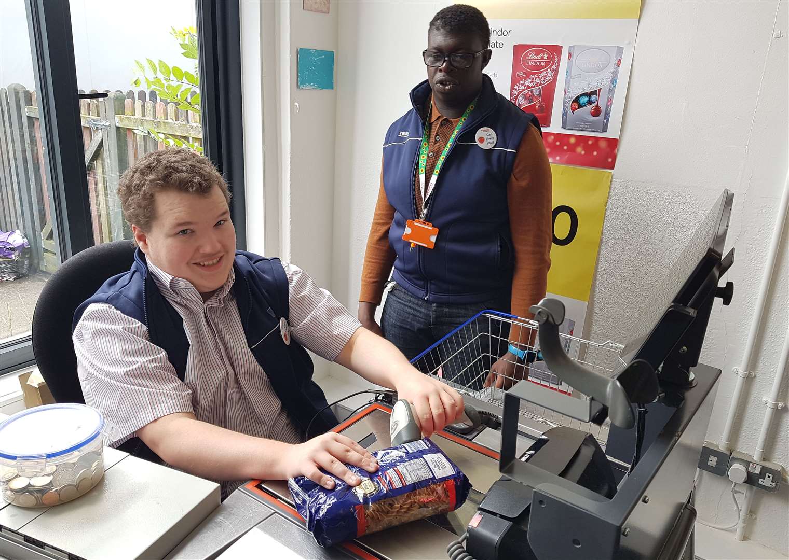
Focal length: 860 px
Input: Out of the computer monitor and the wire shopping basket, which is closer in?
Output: the computer monitor
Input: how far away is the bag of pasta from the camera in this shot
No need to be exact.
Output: about 116cm
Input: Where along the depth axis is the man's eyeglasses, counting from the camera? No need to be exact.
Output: about 181cm
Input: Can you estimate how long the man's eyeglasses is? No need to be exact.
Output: about 14cm
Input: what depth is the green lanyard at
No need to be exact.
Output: about 192cm
